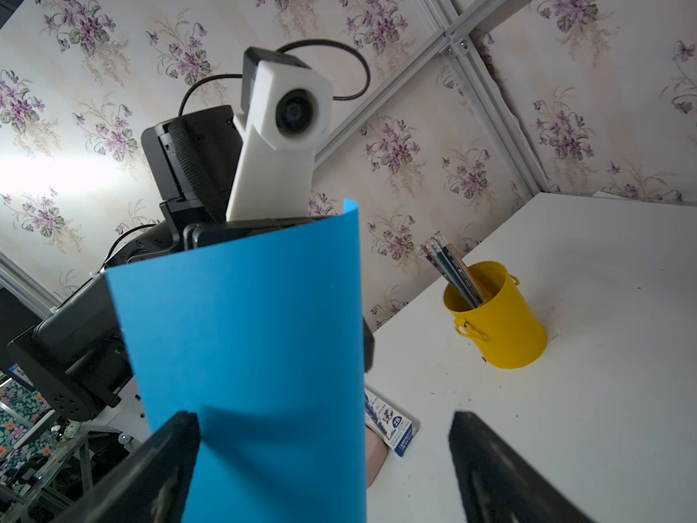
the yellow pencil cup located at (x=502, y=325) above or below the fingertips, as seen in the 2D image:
above
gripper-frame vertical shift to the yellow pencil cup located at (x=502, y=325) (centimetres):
15.9 down
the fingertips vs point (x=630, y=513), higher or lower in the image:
higher
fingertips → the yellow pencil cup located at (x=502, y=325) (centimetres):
38.3
